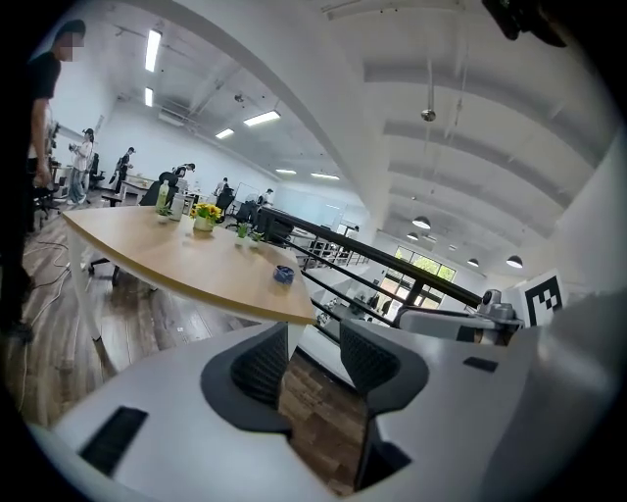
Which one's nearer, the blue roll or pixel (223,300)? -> pixel (223,300)
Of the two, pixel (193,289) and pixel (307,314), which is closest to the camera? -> pixel (193,289)
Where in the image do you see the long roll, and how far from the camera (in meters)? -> I don't see any long roll in this image.
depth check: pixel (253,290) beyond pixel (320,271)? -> no
